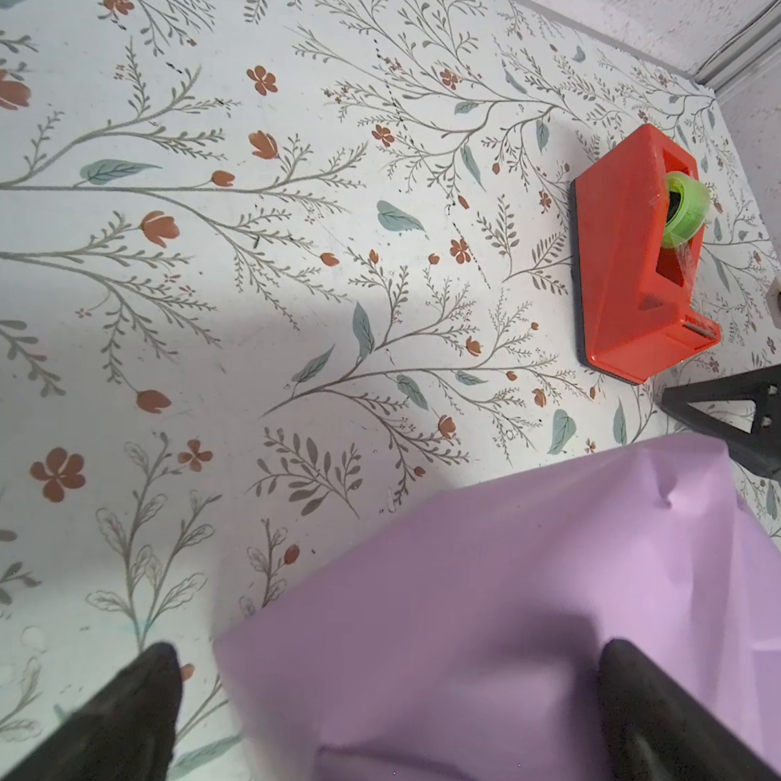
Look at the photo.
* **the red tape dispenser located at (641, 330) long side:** 15.9 cm
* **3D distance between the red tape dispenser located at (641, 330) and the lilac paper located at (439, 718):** 27.4 cm
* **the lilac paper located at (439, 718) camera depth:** 7.9 cm
